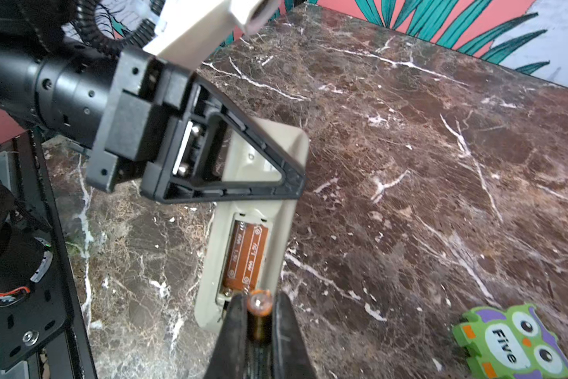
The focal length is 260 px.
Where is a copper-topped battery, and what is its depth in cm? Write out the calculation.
Position in the image: (250, 234)
Edge pixels: (228, 253), (261, 260)
Size in the image = sqrt((261 - 228)^2 + (260 - 253)^2) = 34 px
Actual size: about 2.1 cm
Depth = focal length * actual size / size in the image = 260 * 2.1 / 34 = 16.1 cm
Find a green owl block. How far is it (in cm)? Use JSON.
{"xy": [511, 346], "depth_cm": 21.5}
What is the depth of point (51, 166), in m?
0.458
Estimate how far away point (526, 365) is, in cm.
20.7
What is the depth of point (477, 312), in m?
0.232
